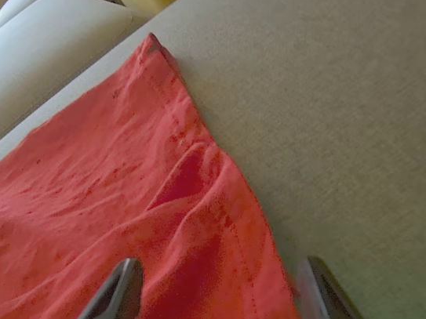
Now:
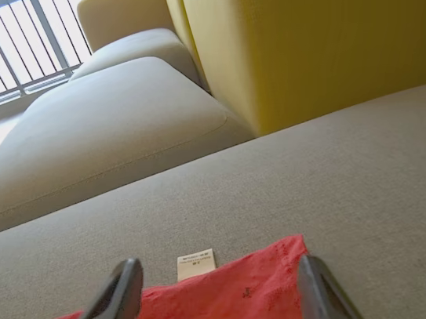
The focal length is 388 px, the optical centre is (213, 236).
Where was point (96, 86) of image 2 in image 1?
[1, 36]
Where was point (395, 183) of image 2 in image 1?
out of view
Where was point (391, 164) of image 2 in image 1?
out of view
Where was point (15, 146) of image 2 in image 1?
out of view
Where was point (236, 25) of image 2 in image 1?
out of view
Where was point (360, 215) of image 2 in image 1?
[240, 27]
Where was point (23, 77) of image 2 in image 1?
out of view
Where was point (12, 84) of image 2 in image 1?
out of view
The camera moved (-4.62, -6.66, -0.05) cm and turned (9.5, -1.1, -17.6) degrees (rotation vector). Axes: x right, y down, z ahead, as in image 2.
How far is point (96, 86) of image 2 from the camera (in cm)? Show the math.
In image 1: (1, 36)
Lens distortion: small
With the camera's turn undone = (1, 36) rotated by (-9.5, 1.1, 17.6) degrees = (81, 65)
Parallax in y = 65 - 86 = -21 px
Pixels from centre = 65 - 236 = -171 px
Depth = (focal length * move down - pixels from centre * move ahead) / parallax = (388 * (-6.66) - (-171) * (-0.05)) / (-21) = (-2584.08 - 8.55) / (-21) = -2592.63 / (-21) = 123.5 cm
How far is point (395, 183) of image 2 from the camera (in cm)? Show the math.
In image 1: out of view, so can't triangulate
Depth: about 29.2 cm
